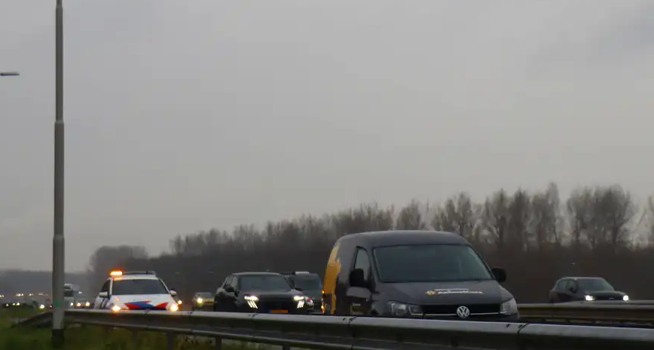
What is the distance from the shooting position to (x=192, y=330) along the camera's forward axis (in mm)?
16263

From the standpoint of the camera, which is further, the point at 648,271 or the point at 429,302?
the point at 648,271

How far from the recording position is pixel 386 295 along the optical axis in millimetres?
14524

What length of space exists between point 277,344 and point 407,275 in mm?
2927

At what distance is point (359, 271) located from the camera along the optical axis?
15164 millimetres

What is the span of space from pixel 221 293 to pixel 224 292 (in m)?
0.35

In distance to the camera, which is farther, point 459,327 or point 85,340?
point 85,340

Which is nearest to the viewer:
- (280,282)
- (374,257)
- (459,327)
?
(459,327)

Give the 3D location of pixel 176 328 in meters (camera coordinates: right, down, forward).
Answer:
(-2.41, 2.46, 17.01)

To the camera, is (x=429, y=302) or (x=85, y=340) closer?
(x=429, y=302)

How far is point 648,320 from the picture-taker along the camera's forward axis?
21804 millimetres

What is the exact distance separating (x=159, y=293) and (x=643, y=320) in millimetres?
13250

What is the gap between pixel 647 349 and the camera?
6.93 metres

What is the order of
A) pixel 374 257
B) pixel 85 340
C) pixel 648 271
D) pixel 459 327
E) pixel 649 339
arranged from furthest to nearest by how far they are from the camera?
pixel 648 271
pixel 85 340
pixel 374 257
pixel 459 327
pixel 649 339

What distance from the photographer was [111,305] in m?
28.6

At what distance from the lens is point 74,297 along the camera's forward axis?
63.8 metres

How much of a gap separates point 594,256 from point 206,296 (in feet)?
89.1

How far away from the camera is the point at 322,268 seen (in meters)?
71.3

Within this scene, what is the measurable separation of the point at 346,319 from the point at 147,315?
7.95 metres

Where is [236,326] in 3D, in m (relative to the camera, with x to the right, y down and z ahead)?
(-1.25, 2.10, 14.76)

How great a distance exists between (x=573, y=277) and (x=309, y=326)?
94.0 ft

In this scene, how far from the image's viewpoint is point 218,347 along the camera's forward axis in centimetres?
1477

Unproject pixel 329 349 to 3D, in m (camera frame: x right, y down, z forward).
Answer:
(0.03, 1.96, 11.95)
